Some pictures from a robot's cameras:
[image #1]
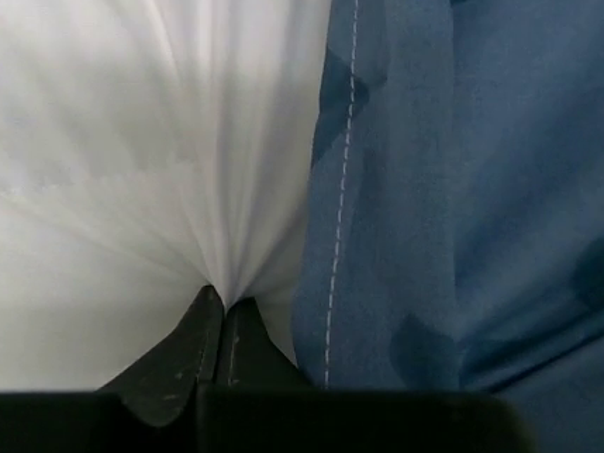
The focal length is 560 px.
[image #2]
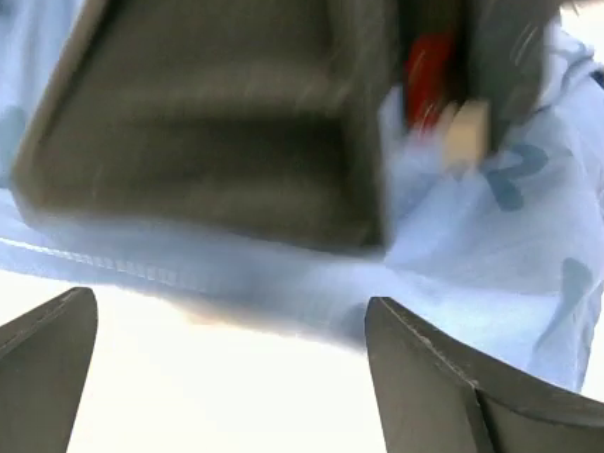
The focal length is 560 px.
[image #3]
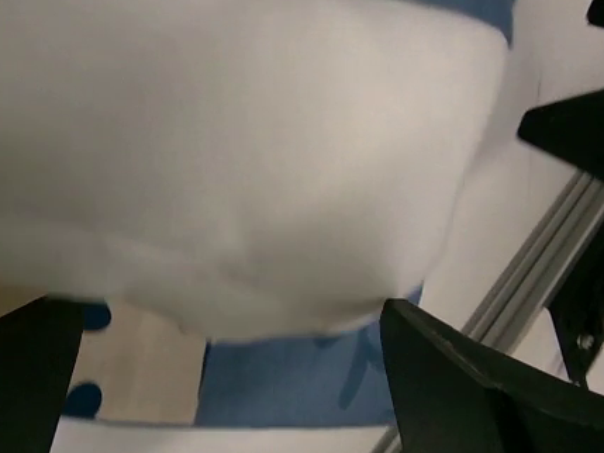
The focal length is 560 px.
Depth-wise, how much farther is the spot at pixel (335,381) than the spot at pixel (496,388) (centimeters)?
17.2 centimeters

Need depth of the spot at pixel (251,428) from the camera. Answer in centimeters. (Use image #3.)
23.0 centimeters

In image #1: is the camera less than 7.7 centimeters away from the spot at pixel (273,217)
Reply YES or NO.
NO

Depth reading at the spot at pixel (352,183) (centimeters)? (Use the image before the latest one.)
9.0 centimeters

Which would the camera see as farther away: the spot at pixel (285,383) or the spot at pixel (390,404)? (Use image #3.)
The spot at pixel (390,404)

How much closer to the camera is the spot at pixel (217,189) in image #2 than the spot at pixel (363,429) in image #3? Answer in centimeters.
18.0 centimeters

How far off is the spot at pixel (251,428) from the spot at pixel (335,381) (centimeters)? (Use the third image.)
4.8 centimeters

